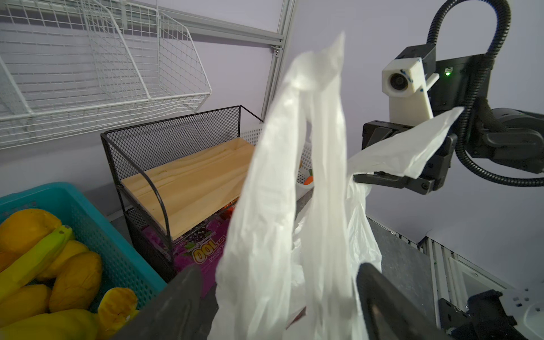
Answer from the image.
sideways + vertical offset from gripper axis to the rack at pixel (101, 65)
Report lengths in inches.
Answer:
left: 11.8 inches; up: 3.4 inches
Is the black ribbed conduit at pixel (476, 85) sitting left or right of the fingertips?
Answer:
right
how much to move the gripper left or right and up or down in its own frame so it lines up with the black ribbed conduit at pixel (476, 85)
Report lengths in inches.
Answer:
right: 9.2 inches; up: 2.7 inches
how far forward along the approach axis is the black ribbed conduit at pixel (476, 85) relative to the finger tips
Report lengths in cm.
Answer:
17.0 centimetres
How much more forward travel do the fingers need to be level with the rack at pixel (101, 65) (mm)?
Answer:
313 millimetres
